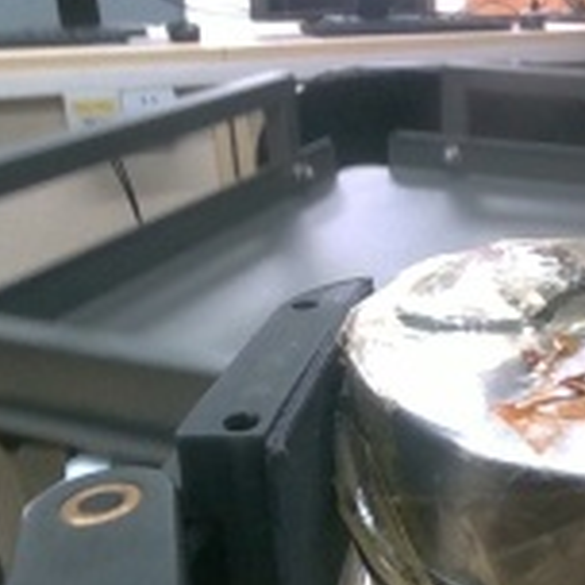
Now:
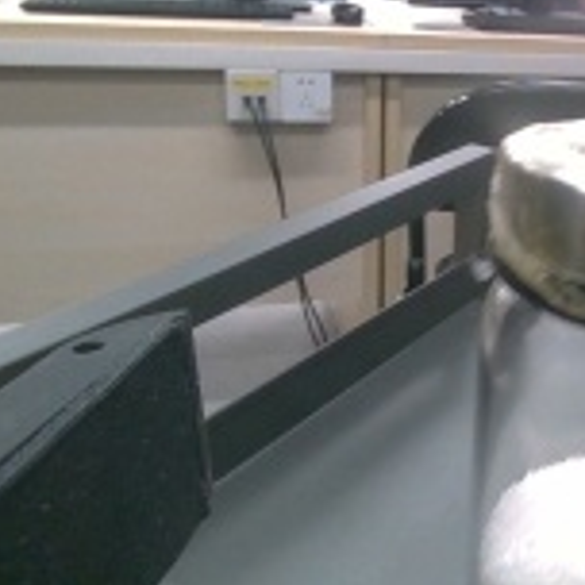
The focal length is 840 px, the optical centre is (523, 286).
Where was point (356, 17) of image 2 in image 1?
[192, 34]
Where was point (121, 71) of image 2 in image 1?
out of view
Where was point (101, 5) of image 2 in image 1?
out of view
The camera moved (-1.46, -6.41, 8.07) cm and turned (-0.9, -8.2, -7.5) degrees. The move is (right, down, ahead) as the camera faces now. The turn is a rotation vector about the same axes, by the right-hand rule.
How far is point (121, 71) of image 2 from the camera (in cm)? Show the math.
Same point in image 1: out of view, so can't triangulate
Depth ≈ 134.0 cm
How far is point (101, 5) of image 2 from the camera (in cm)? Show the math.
Same point in image 1: out of view, so can't triangulate
Depth ≈ 146.4 cm
